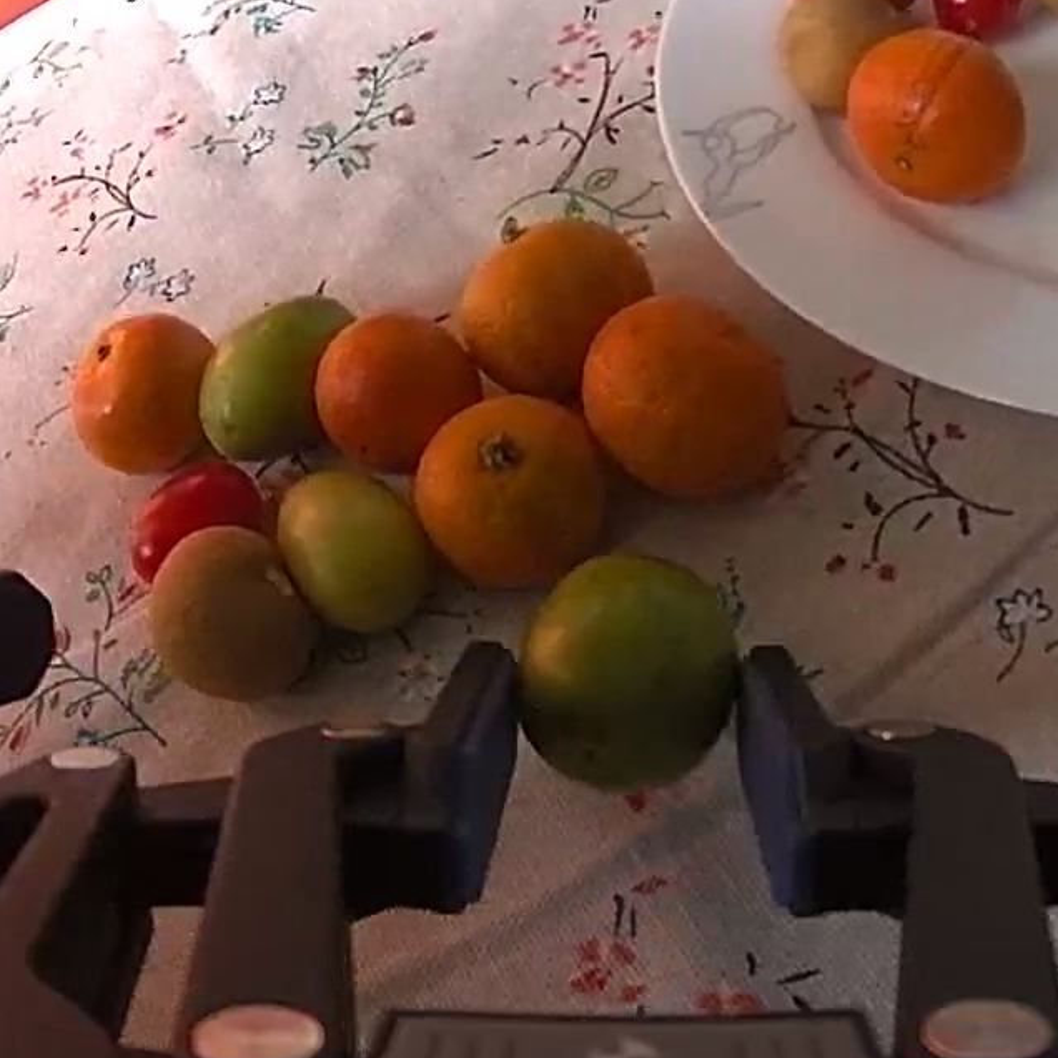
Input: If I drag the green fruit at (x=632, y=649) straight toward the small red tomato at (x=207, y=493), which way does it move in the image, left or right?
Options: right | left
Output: left
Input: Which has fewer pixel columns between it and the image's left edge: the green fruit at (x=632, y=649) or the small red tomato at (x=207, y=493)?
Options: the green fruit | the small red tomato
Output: the small red tomato
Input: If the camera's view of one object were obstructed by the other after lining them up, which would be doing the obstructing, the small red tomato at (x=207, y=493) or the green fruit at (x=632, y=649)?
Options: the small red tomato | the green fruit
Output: the green fruit
